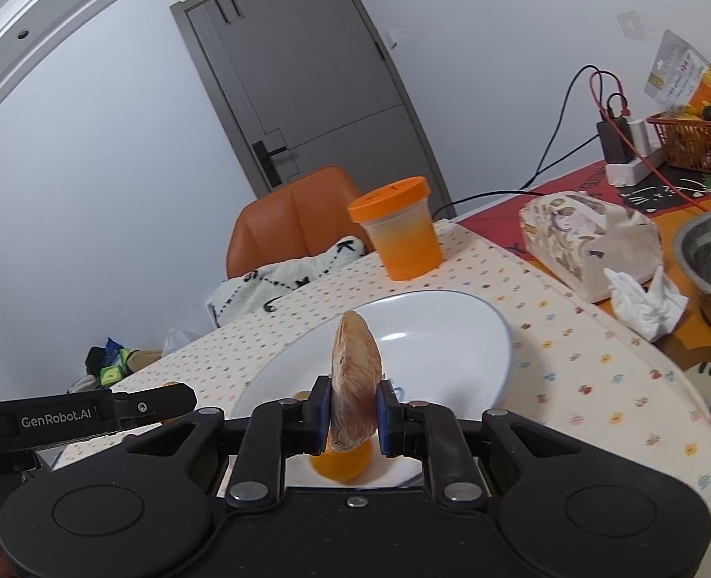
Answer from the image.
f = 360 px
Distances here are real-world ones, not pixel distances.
As the crow flies, the spot at column 420, row 266 to the spot at column 204, row 193 is 4.9 feet.
Between the spot at column 420, row 266 and the spot at column 222, row 258, the greater distance from the camera belongs to the spot at column 222, row 258.
Looking through the camera, the spot at column 274, row 53 is about 4.8 feet away.
Comparing the spot at column 363, row 202 and the spot at column 204, row 193, the smaller distance from the camera belongs to the spot at column 363, row 202.
The 3D distance between the spot at column 274, row 53 and the spot at column 436, row 312 comes to 5.6 feet.
A string stretched from the spot at column 363, row 202 to the spot at column 222, row 258 would measure 4.8 feet.
